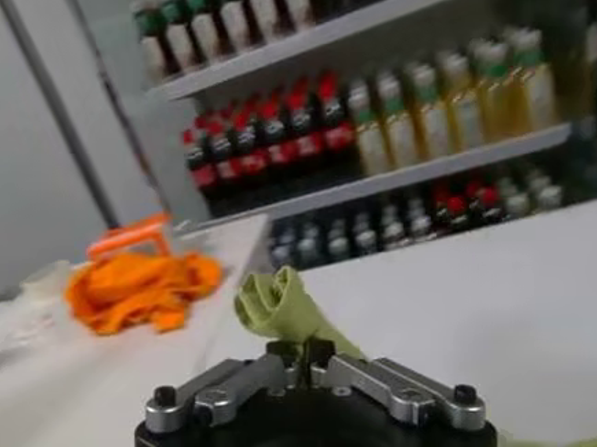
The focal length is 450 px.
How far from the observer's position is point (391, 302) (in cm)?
50.5

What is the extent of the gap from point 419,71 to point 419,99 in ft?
0.213

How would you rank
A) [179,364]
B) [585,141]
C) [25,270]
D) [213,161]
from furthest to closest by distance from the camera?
[25,270] > [213,161] > [585,141] > [179,364]

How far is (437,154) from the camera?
105.8 cm

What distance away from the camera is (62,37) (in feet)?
5.439

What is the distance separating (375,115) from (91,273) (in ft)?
2.299

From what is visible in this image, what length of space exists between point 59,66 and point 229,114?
3.114 ft

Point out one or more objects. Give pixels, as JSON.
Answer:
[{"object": "fabric", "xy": [286, 307]}]

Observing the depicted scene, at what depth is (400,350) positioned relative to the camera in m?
0.434

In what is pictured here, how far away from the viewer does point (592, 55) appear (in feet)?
2.815

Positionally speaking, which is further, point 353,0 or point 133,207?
point 133,207

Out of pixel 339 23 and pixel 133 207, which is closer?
pixel 339 23

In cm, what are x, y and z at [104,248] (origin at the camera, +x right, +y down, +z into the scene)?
(-34.4, 4.5, 78.2)

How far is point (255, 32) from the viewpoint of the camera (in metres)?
1.028

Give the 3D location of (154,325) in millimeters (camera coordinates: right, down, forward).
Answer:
(-203, 143, 620)

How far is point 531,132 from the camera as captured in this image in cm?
101.4

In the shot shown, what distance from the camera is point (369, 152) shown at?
1073mm

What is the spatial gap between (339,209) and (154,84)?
614 mm
